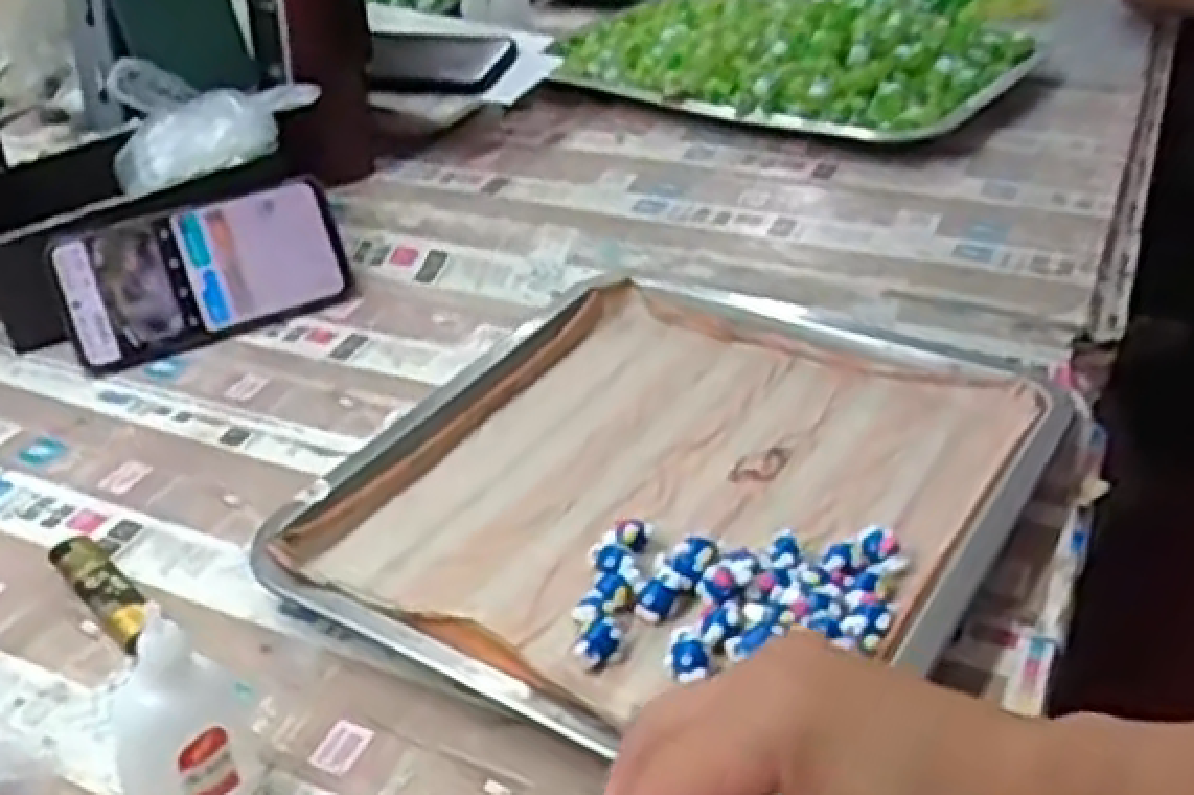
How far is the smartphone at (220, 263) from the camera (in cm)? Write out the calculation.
Opposite edges: (62, 309), (339, 232)
Real size across the line of sight ≈ 16.8 cm
Size in the image = √((339 − 62)² + (309 − 232)²) = 288 px
Focal length ≈ 1260 px
Distance = focal length × real size / size in the image = 1260 × 16.8 / 288 = 73.5 cm
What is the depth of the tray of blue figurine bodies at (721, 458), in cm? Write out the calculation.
Opposite edges: (275, 515), (1023, 515)
Real size across the line of sight ≈ 33.7 cm
Size in the image = 1023 − 275 = 748 px
Distance = focal length × real size / size in the image = 1260 × 33.7 / 748 = 56.8 cm
